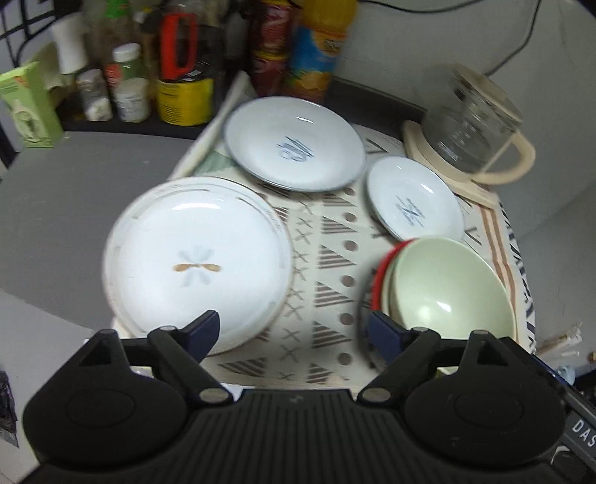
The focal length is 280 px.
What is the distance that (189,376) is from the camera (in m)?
0.067

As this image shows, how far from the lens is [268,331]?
0.270 m

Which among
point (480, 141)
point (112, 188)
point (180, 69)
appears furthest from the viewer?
point (480, 141)

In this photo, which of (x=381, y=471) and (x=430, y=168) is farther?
(x=430, y=168)

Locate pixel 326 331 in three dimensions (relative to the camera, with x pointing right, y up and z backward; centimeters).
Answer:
(3.4, -8.9, -28.6)

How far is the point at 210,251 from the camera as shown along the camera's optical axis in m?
0.294

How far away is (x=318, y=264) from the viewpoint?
320 mm

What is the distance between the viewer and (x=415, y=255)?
0.250 metres

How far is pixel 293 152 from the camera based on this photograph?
394mm

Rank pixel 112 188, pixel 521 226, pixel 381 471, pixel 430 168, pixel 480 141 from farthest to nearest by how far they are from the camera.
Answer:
pixel 521 226, pixel 430 168, pixel 480 141, pixel 112 188, pixel 381 471

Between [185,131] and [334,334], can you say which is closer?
[334,334]

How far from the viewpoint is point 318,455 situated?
41 mm

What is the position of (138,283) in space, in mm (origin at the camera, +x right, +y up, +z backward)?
(-164, -37, -256)

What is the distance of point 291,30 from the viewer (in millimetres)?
349

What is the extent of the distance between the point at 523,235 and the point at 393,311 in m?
1.087

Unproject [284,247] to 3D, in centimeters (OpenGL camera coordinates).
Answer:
(-1.1, 0.1, -29.1)

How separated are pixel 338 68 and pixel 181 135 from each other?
320mm

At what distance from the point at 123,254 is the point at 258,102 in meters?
0.293

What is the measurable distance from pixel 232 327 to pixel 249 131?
27.7 cm

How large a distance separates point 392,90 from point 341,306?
449mm

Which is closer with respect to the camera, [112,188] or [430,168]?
[112,188]

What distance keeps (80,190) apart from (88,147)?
9.0 centimetres

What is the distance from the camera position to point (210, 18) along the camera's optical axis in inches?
9.48
